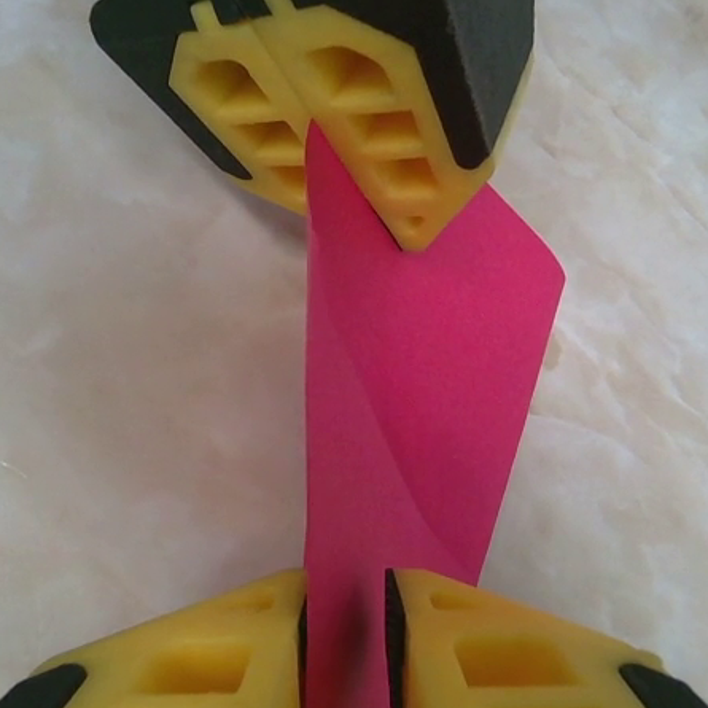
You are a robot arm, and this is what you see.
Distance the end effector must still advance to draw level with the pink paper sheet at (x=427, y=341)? 61 millimeters.
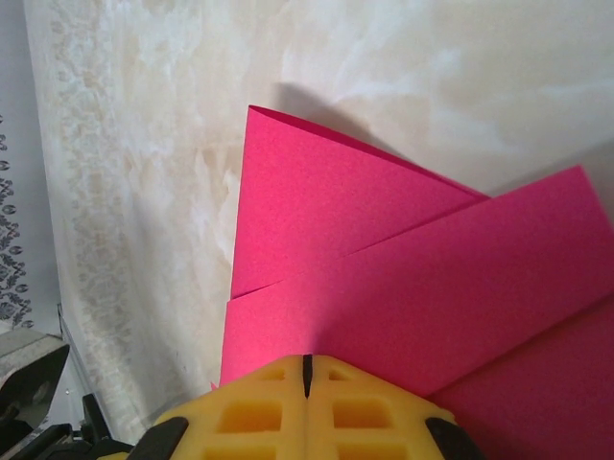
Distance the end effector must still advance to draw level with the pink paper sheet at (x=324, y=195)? 9 millimeters.
